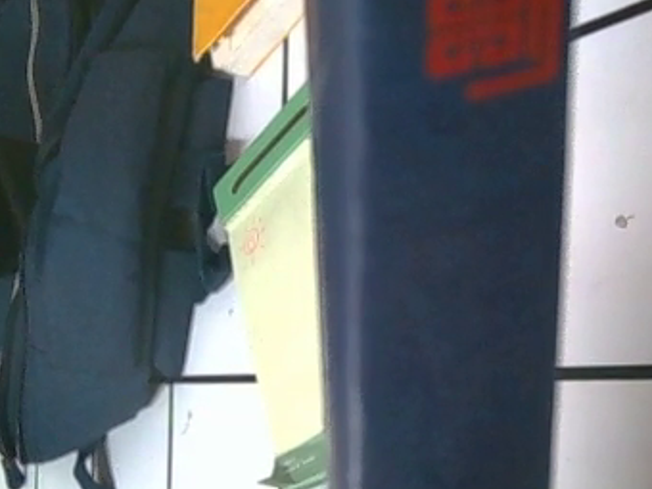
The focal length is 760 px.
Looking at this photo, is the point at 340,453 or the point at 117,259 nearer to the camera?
the point at 340,453

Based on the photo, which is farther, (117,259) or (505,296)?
(117,259)

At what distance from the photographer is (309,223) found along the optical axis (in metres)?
0.296

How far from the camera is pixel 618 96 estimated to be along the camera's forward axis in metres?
0.208

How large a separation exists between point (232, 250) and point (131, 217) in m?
0.058

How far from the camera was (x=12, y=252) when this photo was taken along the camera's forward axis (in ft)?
1.188

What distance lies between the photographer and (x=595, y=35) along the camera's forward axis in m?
0.217

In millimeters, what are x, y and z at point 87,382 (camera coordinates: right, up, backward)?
(-116, -68, -380)

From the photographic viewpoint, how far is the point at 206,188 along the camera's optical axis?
0.368 metres

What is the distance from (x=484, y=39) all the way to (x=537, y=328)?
0.016 m

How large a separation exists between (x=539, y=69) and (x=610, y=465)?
0.592 feet

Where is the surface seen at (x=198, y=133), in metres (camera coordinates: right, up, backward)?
(-0.060, 0.052, -0.377)

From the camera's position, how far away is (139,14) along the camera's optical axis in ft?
1.249

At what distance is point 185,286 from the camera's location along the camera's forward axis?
378 millimetres

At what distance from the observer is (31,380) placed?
0.384m

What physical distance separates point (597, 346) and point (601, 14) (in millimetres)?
95

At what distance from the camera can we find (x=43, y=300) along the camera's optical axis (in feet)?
1.188

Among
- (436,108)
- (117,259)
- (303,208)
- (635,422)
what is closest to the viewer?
(436,108)

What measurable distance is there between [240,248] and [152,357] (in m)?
0.091

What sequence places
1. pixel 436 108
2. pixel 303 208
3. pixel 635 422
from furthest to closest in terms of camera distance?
pixel 303 208, pixel 635 422, pixel 436 108

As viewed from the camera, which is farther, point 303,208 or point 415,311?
point 303,208

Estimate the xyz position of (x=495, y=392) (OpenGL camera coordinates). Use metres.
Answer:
(0.010, -0.009, -0.043)

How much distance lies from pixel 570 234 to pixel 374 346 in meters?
0.185
